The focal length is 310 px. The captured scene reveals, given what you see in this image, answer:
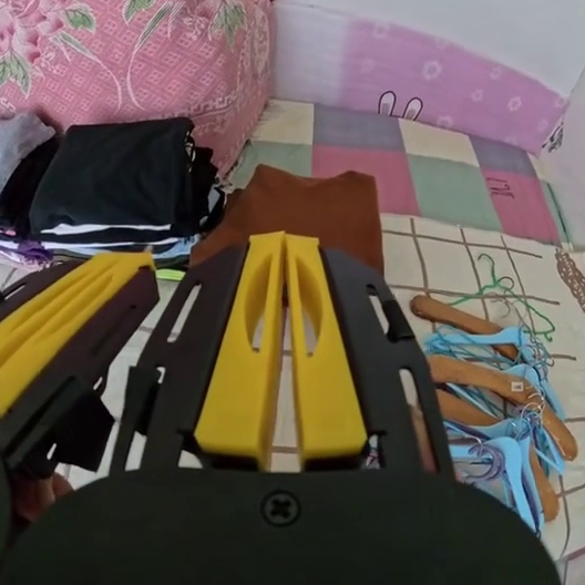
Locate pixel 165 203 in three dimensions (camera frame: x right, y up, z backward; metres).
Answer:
(-0.176, 0.122, -0.394)

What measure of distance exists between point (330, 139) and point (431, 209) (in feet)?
1.27

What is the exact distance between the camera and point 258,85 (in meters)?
0.79

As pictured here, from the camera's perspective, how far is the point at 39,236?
403mm

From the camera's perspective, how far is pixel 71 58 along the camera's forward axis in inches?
15.27

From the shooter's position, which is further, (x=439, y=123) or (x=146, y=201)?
(x=439, y=123)

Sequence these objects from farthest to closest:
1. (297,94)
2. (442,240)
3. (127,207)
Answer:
1. (297,94)
2. (442,240)
3. (127,207)

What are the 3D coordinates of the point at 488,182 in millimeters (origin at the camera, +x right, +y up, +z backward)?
(668, 363, -883)

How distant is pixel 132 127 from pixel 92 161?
0.10 m

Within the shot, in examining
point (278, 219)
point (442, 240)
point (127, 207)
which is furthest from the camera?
point (442, 240)

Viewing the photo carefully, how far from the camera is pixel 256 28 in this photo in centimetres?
60.1

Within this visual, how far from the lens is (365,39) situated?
77.6 cm

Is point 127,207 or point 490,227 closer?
point 127,207

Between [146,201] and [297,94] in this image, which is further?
[297,94]

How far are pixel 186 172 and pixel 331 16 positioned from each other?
2.620 ft

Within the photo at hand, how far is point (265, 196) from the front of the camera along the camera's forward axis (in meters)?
0.53

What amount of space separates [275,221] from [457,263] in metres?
0.48

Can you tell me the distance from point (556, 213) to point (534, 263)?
36.3 centimetres

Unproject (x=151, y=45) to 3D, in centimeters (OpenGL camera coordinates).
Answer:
(-25.2, 43.7, -40.5)

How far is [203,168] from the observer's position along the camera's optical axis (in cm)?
48.6

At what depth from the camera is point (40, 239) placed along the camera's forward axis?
40.9 centimetres

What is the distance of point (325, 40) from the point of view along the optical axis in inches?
31.26

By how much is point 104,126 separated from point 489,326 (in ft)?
2.83
